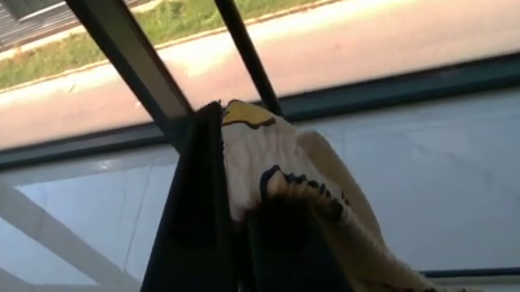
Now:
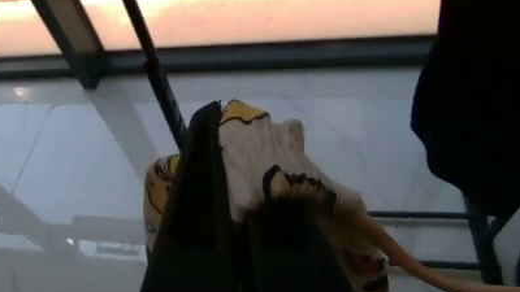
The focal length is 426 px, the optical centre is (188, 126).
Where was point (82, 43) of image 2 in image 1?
[170, 104]
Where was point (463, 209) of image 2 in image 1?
out of view
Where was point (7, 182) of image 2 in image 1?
[118, 251]
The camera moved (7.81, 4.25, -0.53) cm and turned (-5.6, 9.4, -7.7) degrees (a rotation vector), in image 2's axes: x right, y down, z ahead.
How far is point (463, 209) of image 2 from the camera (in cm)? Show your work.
Match in image 1: out of view, so can't triangulate
Depth ~ 108.5 cm
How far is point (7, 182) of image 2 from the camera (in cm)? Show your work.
Match in image 1: (118, 251)
Lens distortion: small
Without the rotation = (118, 251) rotated by (5.6, -9.4, 7.7) degrees = (32, 196)
Shift in x = 32 - 7 = 25 px
Pixels from centre = 32 - 188 = -156 px
Depth = (focal length * move right - pixels from centre * move ahead) / shift = (426 * 7.81 - (-156) * (-0.53)) / 25 = (3327.06 - 82.68) / 25 = 3244.38 / 25 = 129.8 cm
